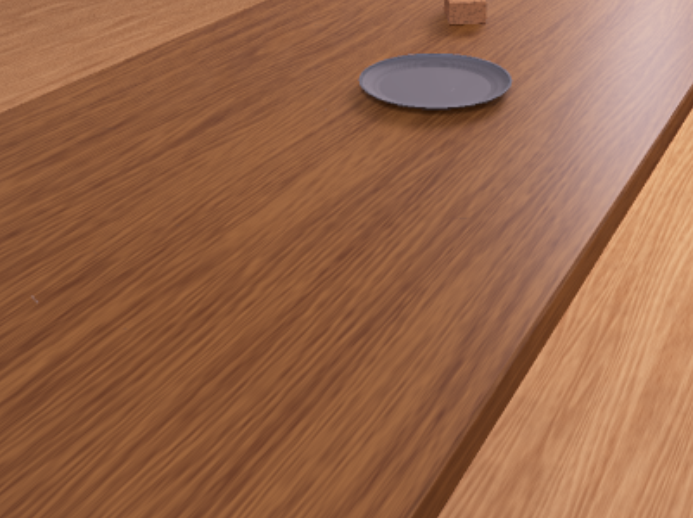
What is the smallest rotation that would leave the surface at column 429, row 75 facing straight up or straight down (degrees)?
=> 1°
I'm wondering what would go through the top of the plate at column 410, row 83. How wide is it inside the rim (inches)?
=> 5.3 inches
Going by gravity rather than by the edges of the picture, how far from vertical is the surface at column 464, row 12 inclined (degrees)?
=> 1°
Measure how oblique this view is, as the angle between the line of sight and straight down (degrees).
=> 58°
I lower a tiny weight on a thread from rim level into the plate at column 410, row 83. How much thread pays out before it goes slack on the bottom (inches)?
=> 0.3 inches
